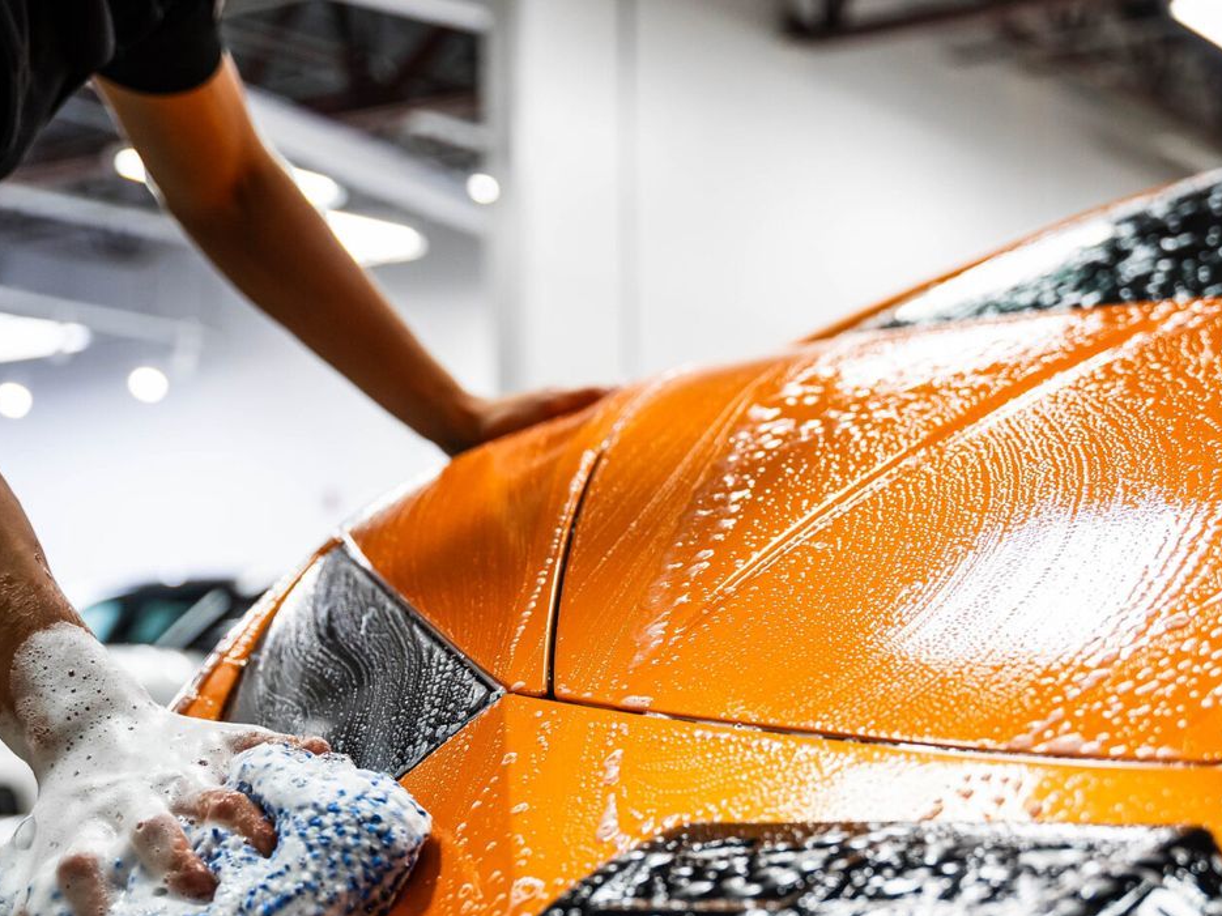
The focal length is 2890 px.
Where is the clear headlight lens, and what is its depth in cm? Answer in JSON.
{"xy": [358, 672], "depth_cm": 140.1}
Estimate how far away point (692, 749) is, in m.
1.19
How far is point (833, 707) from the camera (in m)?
1.19
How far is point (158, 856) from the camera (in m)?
1.20
